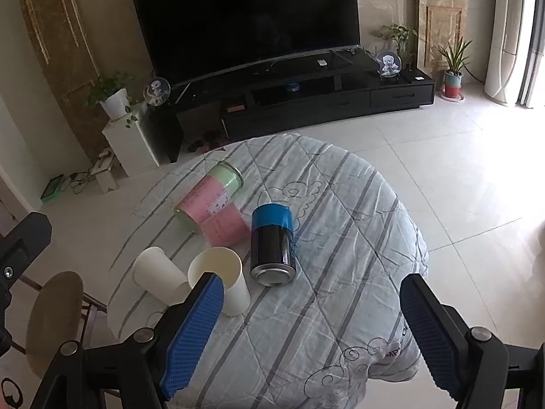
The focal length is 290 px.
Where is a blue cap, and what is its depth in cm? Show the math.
Location: (272, 214)
Endpoints: (252, 217), (291, 217)
Apparent size = 291 - 252 = 39 px
Actual size: about 6.1 cm
Depth = focal length * actual size / apparent size = 290 * 6.1 / 39 = 45.4 cm
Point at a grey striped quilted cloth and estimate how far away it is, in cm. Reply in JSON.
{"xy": [298, 358], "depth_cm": 32.8}
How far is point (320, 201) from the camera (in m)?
0.507
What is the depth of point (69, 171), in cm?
207.0
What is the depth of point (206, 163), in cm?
62.6
